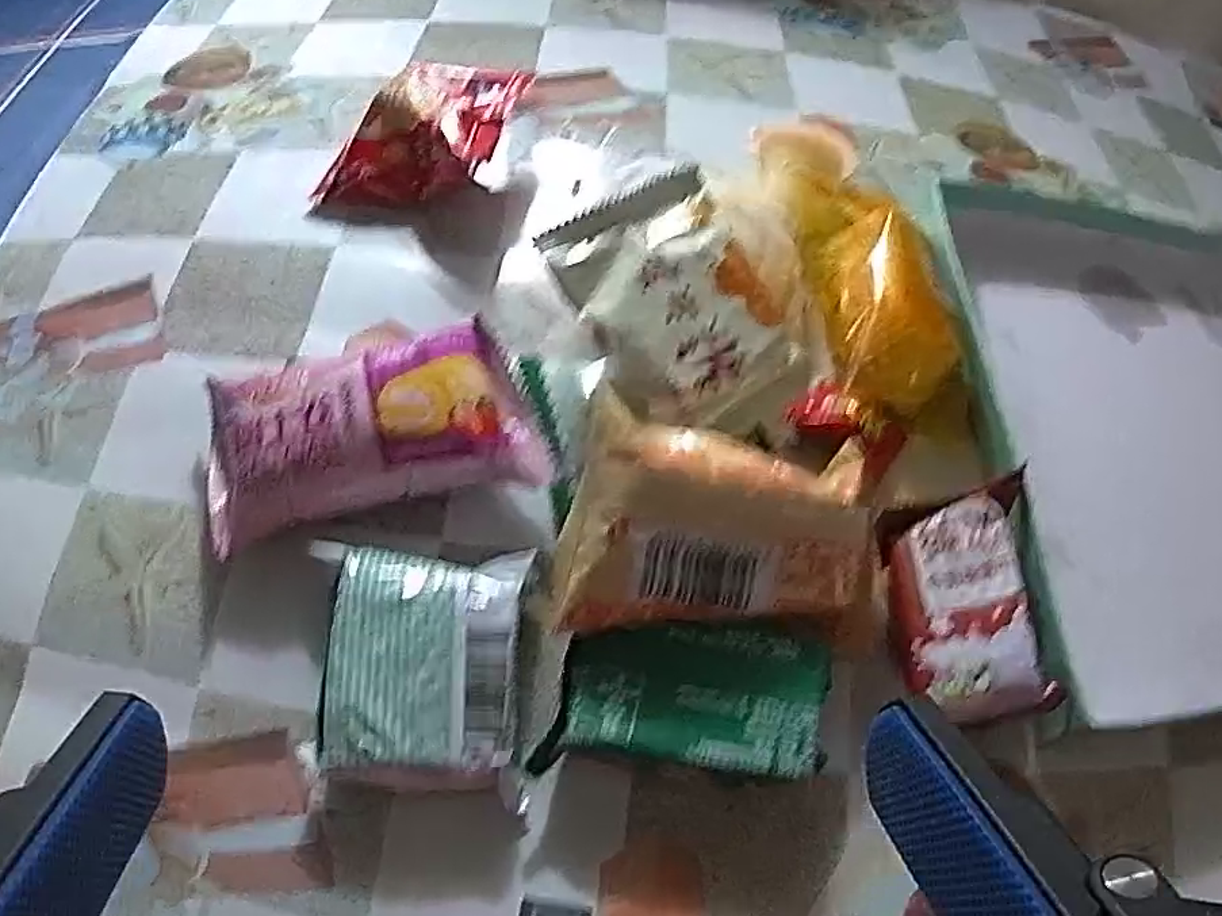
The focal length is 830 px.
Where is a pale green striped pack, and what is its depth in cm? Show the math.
Position in the image: (421, 671)
Edges: (412, 773), (435, 559)
Size in pixels = √((435 - 412)² + (773 - 559)²) = 215 px
Actual size ≈ 6.0 cm
Depth = focal length × actual size / size in pixels = 830 × 6.0 / 215 = 23.2 cm
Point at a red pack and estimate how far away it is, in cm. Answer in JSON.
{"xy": [421, 134], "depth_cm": 31.5}
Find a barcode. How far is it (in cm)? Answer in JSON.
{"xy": [711, 559], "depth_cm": 21.3}
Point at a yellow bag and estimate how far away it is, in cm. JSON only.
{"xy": [874, 290], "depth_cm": 27.0}
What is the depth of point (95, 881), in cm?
8.3
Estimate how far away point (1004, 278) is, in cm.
31.8
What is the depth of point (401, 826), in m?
0.219
